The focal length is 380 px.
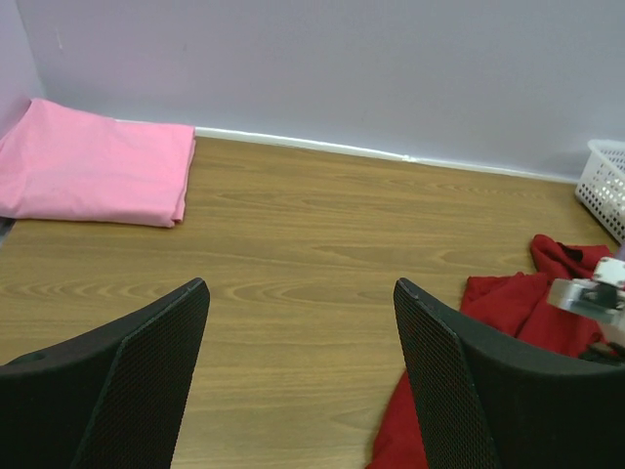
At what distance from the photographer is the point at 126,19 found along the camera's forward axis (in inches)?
20.97

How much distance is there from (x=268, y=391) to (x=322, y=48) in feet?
1.614

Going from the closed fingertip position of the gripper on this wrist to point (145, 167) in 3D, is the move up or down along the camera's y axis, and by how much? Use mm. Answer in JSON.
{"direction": "up", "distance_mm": 116}

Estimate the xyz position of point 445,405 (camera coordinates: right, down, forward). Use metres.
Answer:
(0.033, 0.042, 0.095)

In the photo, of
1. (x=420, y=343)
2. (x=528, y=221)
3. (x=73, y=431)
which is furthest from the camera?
(x=528, y=221)

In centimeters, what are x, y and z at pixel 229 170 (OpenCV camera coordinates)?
(-13.1, -10.6, 59.0)

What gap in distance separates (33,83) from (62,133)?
11.4 cm

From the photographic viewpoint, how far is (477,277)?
1.729 feet

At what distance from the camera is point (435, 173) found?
71.0 centimetres

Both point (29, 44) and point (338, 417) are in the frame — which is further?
point (29, 44)

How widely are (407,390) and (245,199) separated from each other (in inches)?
12.96

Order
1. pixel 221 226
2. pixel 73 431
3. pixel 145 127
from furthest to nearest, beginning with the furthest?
pixel 145 127, pixel 221 226, pixel 73 431

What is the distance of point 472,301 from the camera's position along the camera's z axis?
50.1 cm

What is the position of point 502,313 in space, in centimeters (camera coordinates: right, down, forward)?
(24.3, 9.6, 49.2)

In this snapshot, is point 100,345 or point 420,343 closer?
point 100,345

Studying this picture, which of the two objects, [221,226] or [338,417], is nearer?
[338,417]

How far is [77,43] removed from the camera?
0.550 meters

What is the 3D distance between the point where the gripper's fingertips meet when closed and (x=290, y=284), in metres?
0.319

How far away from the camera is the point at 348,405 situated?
0.380m

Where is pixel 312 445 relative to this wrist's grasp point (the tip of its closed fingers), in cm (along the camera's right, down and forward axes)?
(0.4, 17.0, 19.9)

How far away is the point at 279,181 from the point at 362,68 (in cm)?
22.6

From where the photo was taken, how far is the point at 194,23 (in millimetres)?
543

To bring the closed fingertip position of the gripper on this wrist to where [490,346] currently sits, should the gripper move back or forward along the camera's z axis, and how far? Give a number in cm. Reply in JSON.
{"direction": "back", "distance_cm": 6.7}

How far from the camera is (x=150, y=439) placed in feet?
0.329

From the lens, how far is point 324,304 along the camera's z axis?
0.457 m

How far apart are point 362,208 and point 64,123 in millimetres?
448

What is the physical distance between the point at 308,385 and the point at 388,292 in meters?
0.166
